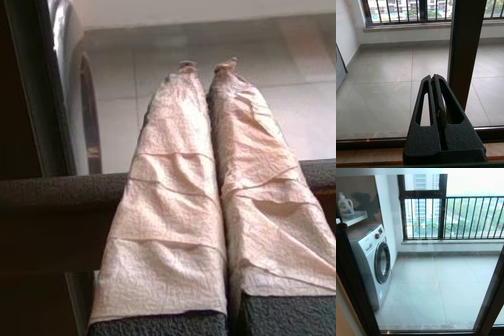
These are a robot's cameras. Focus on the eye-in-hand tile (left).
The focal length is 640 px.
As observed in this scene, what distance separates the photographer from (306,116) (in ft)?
5.782

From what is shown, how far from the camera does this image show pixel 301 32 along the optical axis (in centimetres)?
202.4

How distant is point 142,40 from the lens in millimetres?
2001

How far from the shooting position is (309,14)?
1.987 meters

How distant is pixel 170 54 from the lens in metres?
1.958

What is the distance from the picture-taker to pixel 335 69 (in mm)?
1891

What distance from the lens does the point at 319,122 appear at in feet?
5.734

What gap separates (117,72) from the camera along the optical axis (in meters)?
1.929
